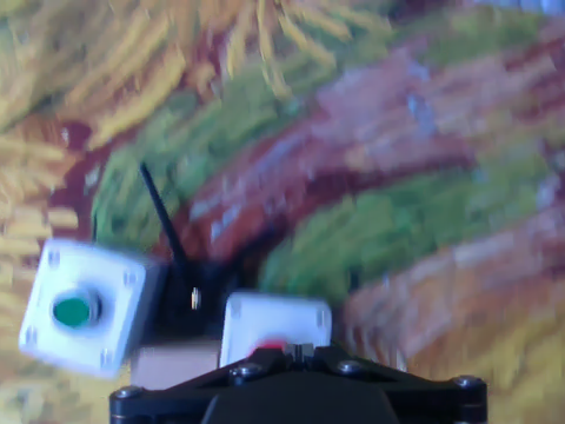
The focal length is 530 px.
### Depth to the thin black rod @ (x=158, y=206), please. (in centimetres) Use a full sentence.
The thin black rod @ (x=158, y=206) sits 42.8 cm from the camera.

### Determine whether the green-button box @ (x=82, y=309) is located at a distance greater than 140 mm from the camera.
yes

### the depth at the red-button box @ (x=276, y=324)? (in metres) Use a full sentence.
From the viewpoint of this photo, the red-button box @ (x=276, y=324) is 0.356 m away.

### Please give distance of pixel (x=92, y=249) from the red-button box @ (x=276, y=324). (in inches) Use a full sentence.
Going straight from pixel (x=92, y=249) to the red-button box @ (x=276, y=324) covers 5.4 in.

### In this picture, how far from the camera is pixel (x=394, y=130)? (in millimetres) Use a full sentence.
Measured from the camera, pixel (x=394, y=130) is 424 mm away.

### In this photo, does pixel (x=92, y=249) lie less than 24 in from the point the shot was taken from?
yes

